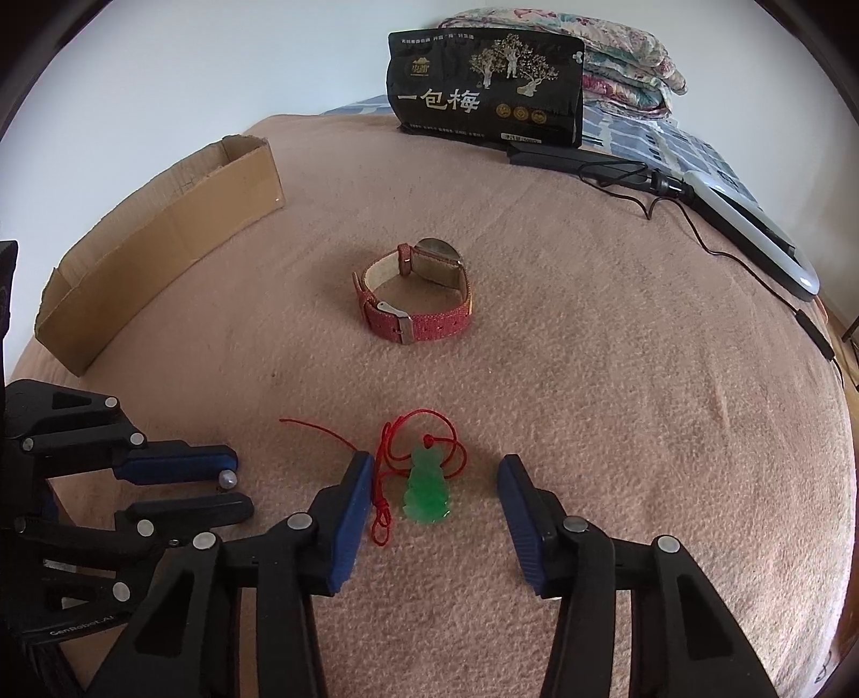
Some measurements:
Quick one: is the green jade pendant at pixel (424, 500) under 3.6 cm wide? yep
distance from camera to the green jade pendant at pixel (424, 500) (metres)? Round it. 0.11 m
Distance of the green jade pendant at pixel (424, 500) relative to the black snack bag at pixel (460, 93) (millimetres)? 394 mm
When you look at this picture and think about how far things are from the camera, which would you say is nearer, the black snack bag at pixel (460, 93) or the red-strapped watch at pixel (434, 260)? the red-strapped watch
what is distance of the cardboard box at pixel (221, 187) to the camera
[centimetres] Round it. 19 cm
